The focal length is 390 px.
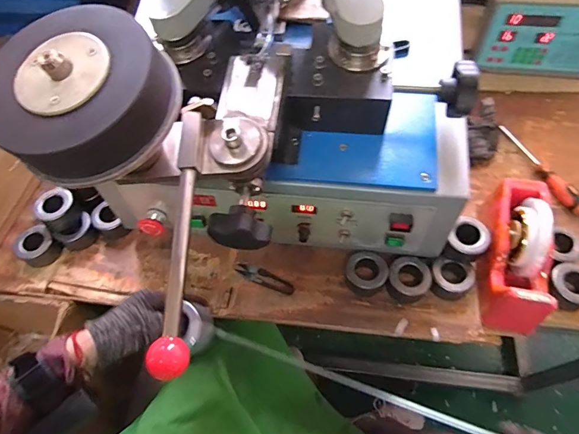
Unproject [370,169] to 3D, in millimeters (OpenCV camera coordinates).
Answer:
(102, -59, 488)

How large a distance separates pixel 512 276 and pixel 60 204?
0.703 meters

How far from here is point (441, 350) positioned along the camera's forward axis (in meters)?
1.146

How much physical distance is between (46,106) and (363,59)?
328 millimetres

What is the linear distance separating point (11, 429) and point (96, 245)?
1.047 feet

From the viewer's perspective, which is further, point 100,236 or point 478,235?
point 100,236

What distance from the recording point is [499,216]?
55.3 cm

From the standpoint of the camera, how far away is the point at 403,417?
0.991 metres

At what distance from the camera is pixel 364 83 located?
44.6 cm

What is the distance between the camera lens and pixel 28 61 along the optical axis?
286 mm

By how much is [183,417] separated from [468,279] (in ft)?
1.535

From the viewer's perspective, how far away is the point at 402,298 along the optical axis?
585mm

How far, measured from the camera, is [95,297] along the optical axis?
0.622 meters

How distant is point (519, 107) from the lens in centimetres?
76.1

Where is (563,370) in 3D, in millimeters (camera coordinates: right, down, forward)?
(604, 337, 858)

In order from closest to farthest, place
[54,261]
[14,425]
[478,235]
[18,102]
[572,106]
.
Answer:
[18,102]
[14,425]
[478,235]
[54,261]
[572,106]

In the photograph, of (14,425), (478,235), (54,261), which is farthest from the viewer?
(54,261)

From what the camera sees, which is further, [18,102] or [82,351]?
[82,351]

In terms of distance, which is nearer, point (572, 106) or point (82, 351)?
point (82, 351)

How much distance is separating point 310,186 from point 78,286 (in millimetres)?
413

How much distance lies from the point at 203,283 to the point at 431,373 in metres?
0.765

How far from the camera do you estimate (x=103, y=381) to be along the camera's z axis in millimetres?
782

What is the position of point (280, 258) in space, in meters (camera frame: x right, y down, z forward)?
(-0.014, 0.067, 0.636)
